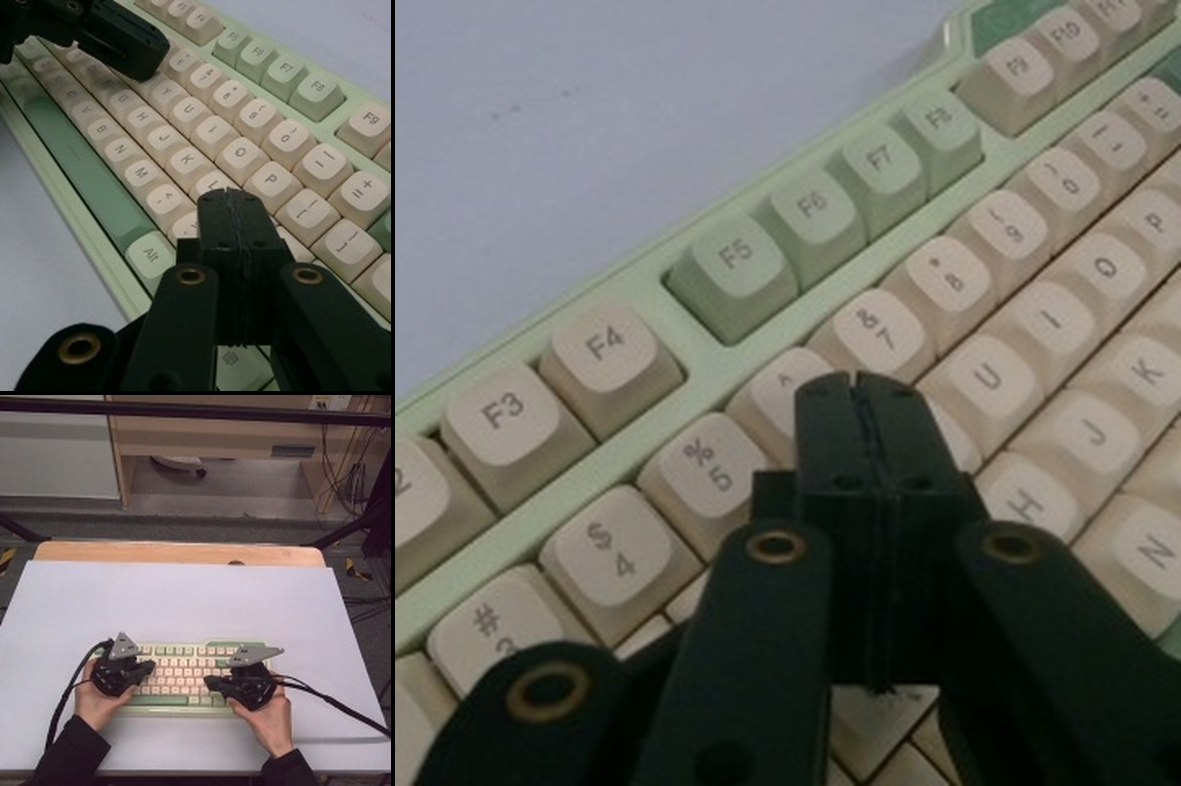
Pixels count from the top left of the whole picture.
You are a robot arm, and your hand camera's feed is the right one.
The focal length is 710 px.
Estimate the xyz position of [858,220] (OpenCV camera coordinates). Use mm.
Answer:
(13, -33, 137)

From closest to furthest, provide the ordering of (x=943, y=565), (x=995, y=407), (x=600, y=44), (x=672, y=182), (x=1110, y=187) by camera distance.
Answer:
(x=943, y=565)
(x=995, y=407)
(x=1110, y=187)
(x=672, y=182)
(x=600, y=44)

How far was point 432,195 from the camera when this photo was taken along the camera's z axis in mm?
181

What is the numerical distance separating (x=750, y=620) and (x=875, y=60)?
0.204 m

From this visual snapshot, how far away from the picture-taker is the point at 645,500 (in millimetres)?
107

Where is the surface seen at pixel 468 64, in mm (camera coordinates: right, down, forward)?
(-95, -98, 208)

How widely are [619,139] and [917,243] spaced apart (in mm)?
98

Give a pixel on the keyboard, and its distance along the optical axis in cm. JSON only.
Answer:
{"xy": [1130, 243], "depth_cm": 14.5}

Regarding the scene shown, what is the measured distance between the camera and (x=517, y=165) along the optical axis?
0.618ft

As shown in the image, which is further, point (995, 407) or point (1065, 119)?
point (1065, 119)

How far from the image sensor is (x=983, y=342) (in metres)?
0.128

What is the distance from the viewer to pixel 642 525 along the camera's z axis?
0.341 feet

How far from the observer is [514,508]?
110 millimetres

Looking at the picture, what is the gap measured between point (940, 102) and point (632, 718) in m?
0.136

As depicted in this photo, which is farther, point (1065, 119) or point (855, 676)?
point (1065, 119)

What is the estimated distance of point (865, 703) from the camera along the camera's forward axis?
9.0cm

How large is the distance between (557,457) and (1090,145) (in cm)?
12.6

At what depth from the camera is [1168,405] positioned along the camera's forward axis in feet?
0.414
